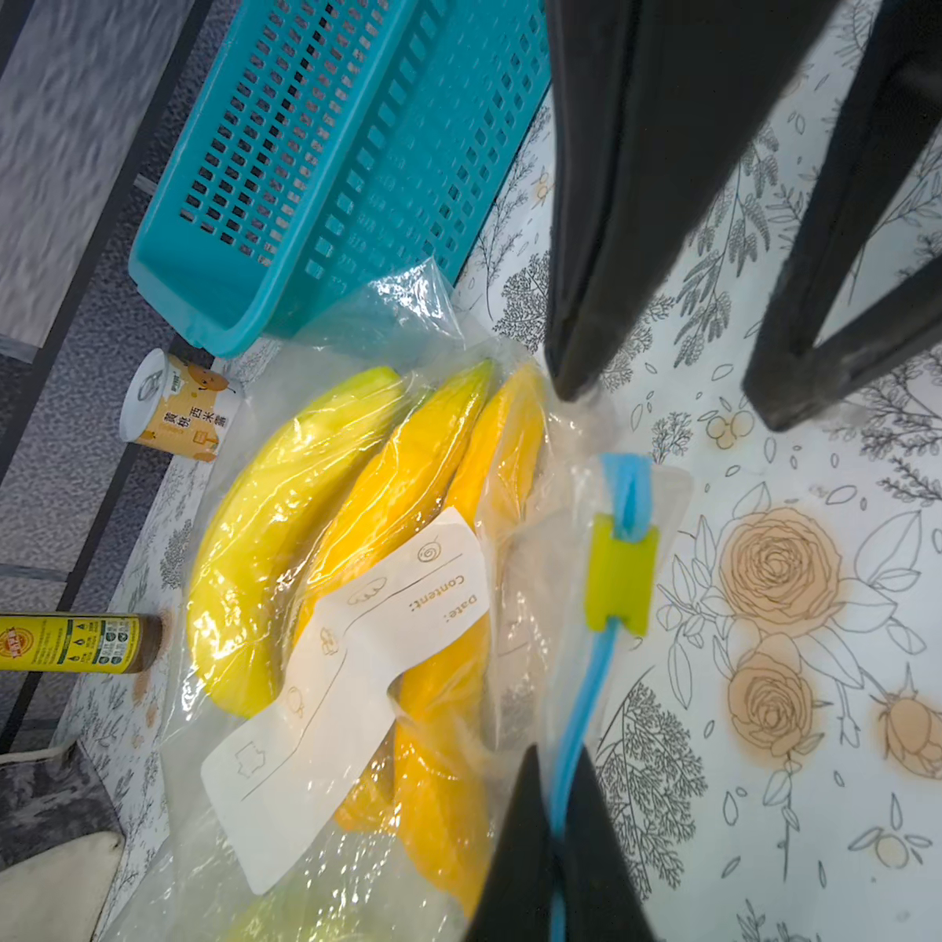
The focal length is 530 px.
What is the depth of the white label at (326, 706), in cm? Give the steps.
Actual span ~ 14.9 cm
Endpoints: (227, 837), (465, 524)
Span in pixels = sqrt((465 - 227)**2 + (837 - 524)**2) = 393 px
Depth = focal length * actual span / span in pixels = 530 * 14.9 / 393 = 20.1 cm
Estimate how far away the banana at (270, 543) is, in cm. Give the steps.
Actual span ~ 12.9 cm
Endpoints: (207, 692), (340, 384)
Span in pixels = sqrt((340 - 207)**2 + (692 - 384)**2) = 335 px
Depth = focal length * actual span / span in pixels = 530 * 12.9 / 335 = 20.4 cm
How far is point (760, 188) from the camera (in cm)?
22.1
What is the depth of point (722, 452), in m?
0.20
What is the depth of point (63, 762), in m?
0.45
